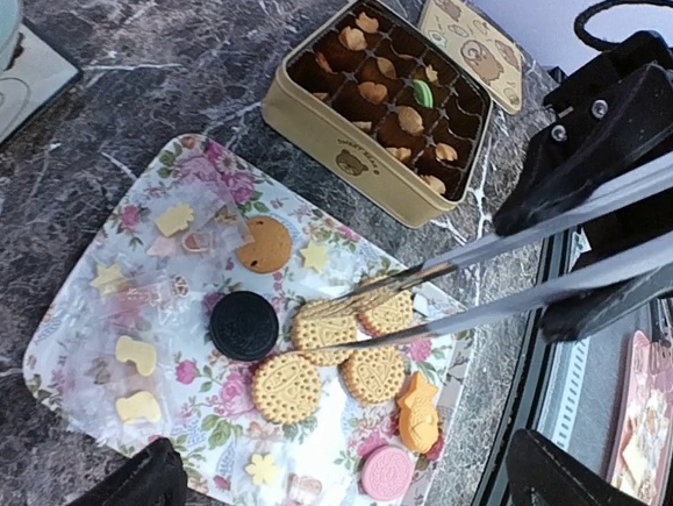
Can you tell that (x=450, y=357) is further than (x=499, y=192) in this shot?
No

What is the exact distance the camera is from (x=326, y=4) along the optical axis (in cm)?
40.5

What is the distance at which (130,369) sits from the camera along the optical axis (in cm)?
21.4

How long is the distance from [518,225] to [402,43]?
344mm

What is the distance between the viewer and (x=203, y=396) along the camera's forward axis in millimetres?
235

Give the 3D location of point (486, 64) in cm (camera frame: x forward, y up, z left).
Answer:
(49.7, 26.7, -21.3)

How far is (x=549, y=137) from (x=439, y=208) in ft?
0.591

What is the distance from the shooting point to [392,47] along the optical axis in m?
0.352

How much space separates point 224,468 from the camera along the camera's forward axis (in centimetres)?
22.7

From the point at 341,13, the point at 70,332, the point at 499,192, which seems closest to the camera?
the point at 70,332

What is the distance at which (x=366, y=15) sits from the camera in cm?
35.5

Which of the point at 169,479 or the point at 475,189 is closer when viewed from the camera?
the point at 169,479

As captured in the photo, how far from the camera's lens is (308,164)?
327 millimetres

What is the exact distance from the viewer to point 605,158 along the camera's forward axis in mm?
89

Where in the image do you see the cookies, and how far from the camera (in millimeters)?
(286,386), 250 millimeters

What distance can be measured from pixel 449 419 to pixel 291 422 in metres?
0.132

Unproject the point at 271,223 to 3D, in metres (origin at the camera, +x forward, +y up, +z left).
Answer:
(0.287, 0.021, 0.047)

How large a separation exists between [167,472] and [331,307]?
0.203 meters
